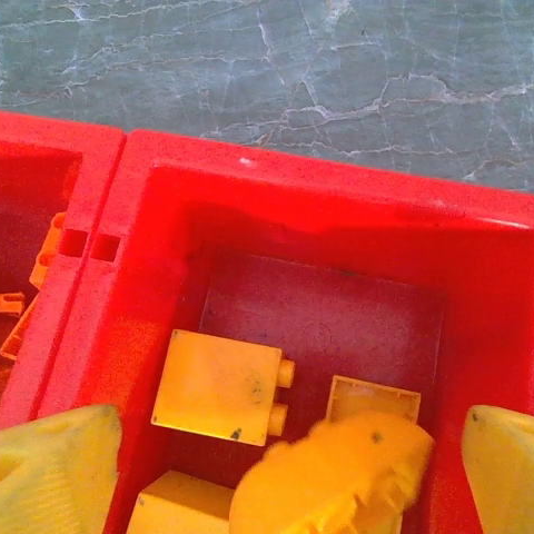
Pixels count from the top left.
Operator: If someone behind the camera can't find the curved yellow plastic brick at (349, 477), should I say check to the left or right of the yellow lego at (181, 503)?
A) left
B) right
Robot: B)
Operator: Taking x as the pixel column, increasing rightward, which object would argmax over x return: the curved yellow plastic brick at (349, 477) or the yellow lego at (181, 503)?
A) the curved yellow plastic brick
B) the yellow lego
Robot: A)
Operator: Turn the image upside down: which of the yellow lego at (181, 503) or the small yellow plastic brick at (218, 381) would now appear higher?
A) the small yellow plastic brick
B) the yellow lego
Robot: B)
